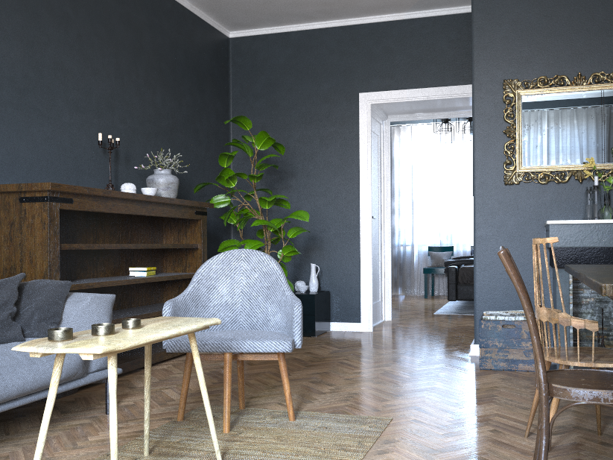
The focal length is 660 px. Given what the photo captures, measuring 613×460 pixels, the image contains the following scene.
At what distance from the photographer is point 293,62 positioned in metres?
6.58

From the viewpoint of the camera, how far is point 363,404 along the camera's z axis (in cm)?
339

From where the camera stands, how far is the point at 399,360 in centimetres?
467

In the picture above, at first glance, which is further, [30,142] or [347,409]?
[30,142]

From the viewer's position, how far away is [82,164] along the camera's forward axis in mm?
4534

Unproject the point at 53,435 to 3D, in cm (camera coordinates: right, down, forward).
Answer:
(-111, 90, 292)

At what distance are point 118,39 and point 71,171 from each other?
3.84 ft

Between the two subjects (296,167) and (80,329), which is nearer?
(80,329)

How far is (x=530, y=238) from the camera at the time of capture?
4758 mm

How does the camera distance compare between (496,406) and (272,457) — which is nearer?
(272,457)

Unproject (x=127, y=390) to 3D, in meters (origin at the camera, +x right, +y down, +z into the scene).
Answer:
(-1.03, 0.92, 3.82)

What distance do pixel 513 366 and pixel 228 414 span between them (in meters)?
2.13

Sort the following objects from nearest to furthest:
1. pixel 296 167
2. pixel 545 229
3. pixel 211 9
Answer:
pixel 545 229 < pixel 211 9 < pixel 296 167

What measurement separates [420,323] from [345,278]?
3.46ft

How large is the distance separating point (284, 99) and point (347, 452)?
457 centimetres

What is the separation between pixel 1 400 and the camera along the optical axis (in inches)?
99.7

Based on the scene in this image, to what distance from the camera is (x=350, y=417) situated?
312cm

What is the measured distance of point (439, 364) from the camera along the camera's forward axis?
4.51 meters

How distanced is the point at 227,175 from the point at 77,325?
7.85 ft

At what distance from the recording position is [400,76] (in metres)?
6.24

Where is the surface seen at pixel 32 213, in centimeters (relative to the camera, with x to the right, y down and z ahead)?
(-148, -9, 362)

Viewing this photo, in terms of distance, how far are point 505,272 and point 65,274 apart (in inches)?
120

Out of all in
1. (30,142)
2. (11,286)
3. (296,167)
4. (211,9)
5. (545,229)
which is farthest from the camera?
(296,167)
